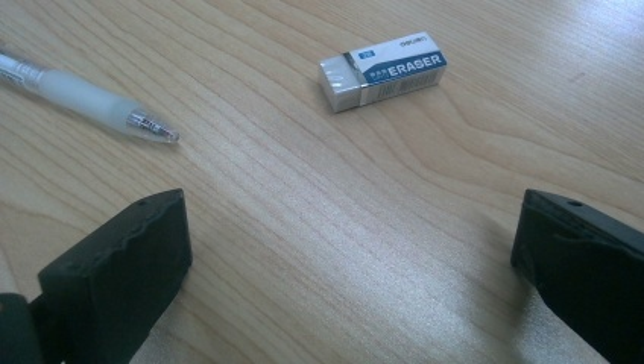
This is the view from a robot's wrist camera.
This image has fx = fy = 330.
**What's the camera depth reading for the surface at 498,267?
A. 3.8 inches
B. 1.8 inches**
A

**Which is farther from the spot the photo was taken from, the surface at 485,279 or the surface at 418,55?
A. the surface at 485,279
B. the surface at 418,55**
B

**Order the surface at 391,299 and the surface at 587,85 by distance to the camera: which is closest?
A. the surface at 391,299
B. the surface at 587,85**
A

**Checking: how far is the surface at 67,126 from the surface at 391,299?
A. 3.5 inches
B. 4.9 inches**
B

